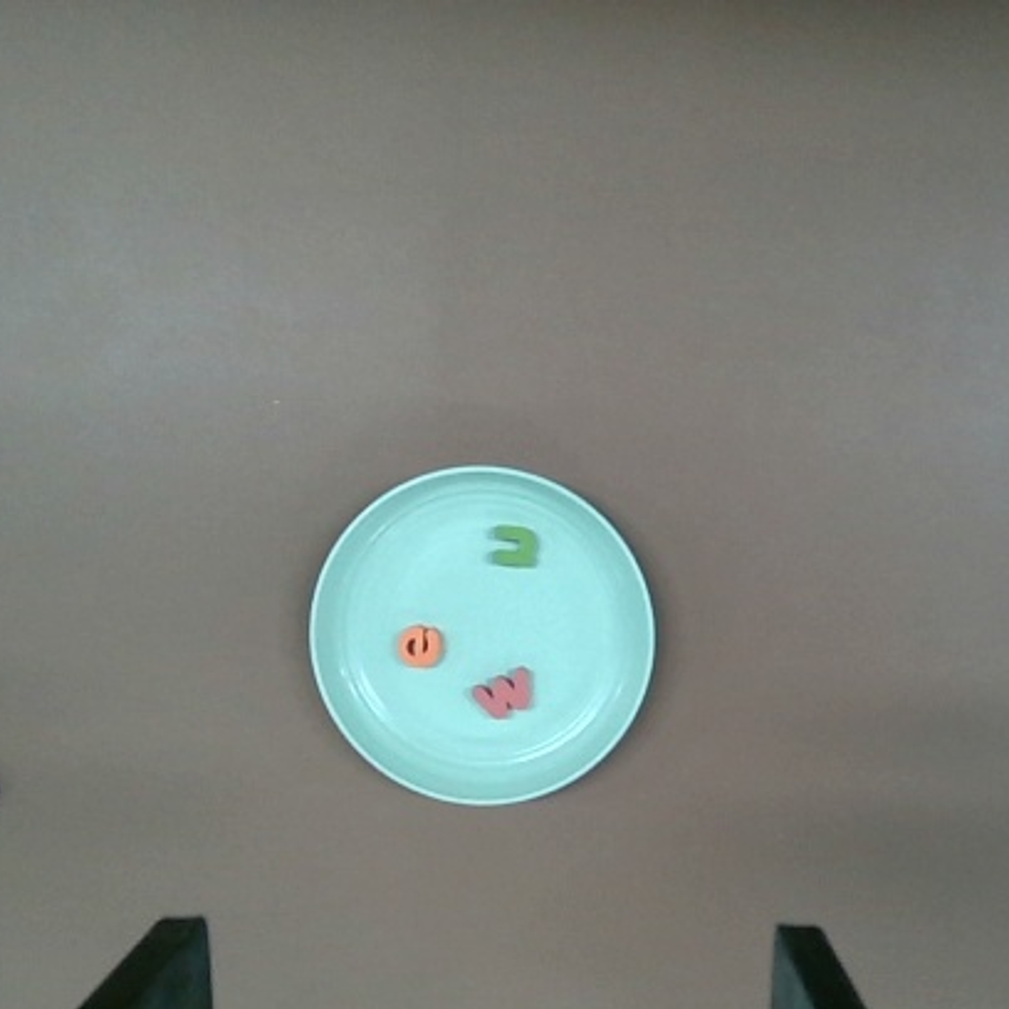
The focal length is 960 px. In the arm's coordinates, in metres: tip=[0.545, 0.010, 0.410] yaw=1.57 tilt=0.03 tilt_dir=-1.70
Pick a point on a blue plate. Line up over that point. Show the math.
Blue plate: pixel (552, 604)
Spot straight below the gripper: (558, 621)
Offset right in the image ≈ -0.003 m
Offset up in the image ≈ 0.009 m
Image right, in the arm's axes = (cos(yaw), sin(yaw)) = (cos(1.57), sin(1.57)) = (0.001, 1.000)
Image up, in the arm's axes = (-sin(yaw), cos(yaw)) = (-1.000, 0.001)
Move = offset right · image right + offset up · image up = -0.003 · (0.001, 1.000) + 0.009 · (-1.000, 0.001) = (-0.009, -0.003) m
Goal = tip + move = (0.545, 0.010) + (-0.009, -0.003) = (0.536, 0.007) m
Length of the move = √((-0.009)² + (-0.003)²) = 0.009 m
Already lined up (within 0.02 m)? 0.009 < 0.02, so yes
